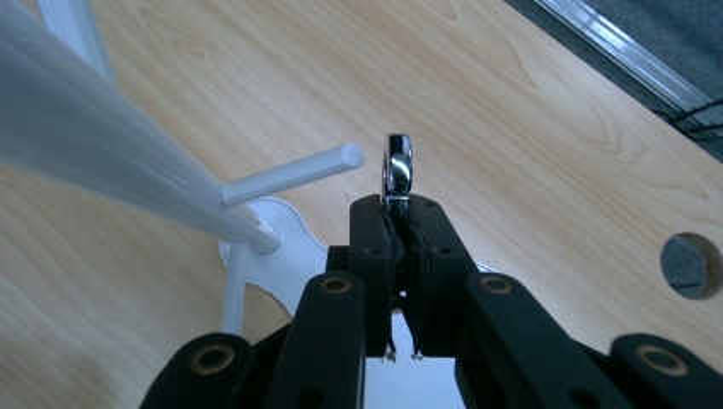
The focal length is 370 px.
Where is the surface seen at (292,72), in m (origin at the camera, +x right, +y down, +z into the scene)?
(-0.052, -0.101, 0.283)

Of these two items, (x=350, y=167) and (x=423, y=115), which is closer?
(x=350, y=167)

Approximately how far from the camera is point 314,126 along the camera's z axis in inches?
10.86

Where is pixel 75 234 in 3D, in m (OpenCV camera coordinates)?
(-0.195, 0.021, 0.252)

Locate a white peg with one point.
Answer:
(292, 176)

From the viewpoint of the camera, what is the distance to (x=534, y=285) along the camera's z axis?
10.30 inches

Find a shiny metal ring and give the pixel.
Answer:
[396,166]

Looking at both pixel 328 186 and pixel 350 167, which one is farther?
pixel 328 186

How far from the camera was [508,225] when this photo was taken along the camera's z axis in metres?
0.27

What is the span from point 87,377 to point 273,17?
0.935 feet

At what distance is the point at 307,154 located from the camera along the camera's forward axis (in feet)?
0.89

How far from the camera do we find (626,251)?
270mm

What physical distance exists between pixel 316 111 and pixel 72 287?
0.20 m

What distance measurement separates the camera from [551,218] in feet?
0.89

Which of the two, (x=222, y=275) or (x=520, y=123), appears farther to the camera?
(x=520, y=123)

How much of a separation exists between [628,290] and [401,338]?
0.17m

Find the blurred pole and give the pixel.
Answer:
(104, 154)

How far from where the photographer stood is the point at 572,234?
27.0 centimetres

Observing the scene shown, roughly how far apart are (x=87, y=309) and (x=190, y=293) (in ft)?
0.22

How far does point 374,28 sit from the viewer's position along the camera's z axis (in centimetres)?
29.5
